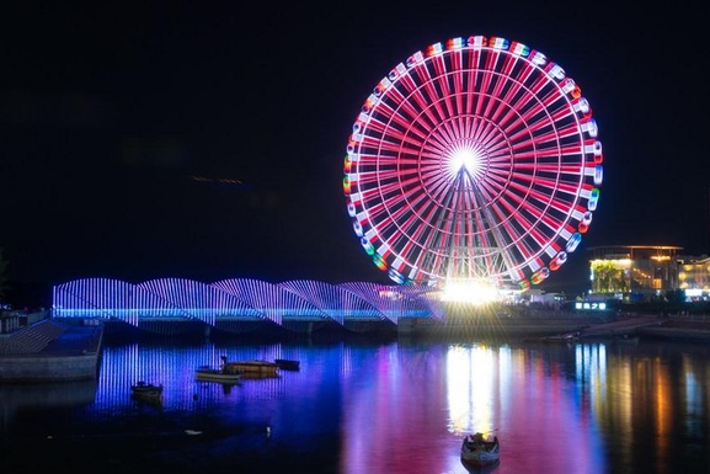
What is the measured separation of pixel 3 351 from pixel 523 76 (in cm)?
3184

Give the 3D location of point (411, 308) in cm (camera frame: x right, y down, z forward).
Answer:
(416, 524, 6807)

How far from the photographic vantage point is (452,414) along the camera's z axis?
29924 millimetres

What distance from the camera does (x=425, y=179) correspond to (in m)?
55.2

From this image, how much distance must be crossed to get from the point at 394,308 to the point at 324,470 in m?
46.3

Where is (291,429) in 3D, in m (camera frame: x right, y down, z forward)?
(-1.86, 5.57, 26.89)

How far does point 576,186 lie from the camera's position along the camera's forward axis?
5257 centimetres

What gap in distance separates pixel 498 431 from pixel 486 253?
109ft

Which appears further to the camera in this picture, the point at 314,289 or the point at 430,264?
the point at 314,289

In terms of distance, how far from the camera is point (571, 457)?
75.5 feet

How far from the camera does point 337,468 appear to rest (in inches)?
856

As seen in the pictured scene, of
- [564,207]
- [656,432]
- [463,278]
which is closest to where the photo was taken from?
[656,432]

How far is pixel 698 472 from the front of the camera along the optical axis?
69.8ft

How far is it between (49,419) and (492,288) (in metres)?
42.6

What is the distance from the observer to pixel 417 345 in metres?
59.2

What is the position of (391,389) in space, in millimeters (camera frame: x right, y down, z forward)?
(1432, 5913, 35907)

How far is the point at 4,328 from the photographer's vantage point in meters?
37.2

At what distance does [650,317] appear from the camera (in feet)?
224

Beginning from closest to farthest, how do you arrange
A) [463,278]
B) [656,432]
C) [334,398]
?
[656,432] < [334,398] < [463,278]

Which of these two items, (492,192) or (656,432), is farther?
(492,192)

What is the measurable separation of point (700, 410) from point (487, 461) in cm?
1174

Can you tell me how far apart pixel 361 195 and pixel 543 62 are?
43.0ft

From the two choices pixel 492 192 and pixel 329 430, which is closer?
pixel 329 430
